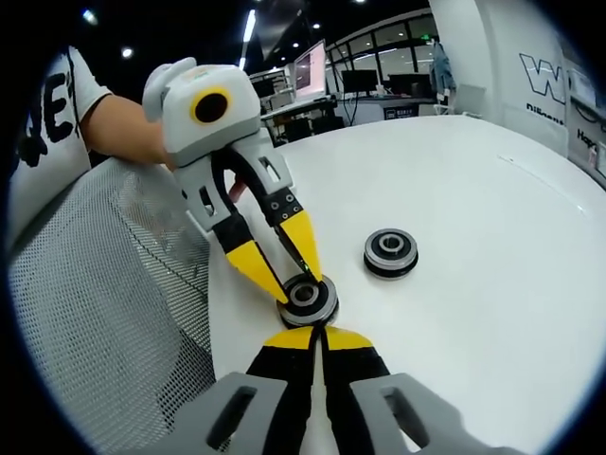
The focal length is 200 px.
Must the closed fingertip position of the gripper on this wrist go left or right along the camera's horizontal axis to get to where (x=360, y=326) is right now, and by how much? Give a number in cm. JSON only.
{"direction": "right", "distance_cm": 2.8}

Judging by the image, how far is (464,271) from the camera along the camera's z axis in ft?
0.415

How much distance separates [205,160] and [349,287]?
143 millimetres

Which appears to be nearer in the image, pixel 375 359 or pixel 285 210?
pixel 375 359

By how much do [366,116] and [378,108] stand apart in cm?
22.2

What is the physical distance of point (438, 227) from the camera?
6.77 inches

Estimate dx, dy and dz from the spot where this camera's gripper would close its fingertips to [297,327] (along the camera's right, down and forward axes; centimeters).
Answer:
(-1.3, 0.0, -0.6)

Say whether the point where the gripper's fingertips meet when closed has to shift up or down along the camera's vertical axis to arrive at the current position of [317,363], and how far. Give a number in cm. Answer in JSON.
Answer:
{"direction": "down", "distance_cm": 2.2}

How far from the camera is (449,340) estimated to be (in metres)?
0.092

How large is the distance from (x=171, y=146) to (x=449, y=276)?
21.6 centimetres

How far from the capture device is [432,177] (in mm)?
251

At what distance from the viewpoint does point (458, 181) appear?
22.9cm

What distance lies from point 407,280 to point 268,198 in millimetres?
119

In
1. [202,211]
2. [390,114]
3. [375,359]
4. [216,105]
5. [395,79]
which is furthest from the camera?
[395,79]

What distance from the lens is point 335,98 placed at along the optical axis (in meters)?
0.663

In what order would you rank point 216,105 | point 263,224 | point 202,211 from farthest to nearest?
point 263,224, point 202,211, point 216,105

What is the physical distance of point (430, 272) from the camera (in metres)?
0.137

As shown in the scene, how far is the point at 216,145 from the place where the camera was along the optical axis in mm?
119

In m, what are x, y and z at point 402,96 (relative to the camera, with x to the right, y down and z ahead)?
(1.056, -1.579, 1.749)

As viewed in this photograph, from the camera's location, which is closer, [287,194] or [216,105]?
[216,105]

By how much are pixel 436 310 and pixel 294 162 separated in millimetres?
379

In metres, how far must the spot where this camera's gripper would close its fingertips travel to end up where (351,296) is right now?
0.033

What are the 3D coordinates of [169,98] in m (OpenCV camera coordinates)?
(-0.083, -0.078, 0.074)

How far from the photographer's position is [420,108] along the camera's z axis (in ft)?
5.607

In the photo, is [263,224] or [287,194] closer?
[287,194]

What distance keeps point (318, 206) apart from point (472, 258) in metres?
0.185

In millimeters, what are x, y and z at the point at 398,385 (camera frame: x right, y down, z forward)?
(28, 50, 47)
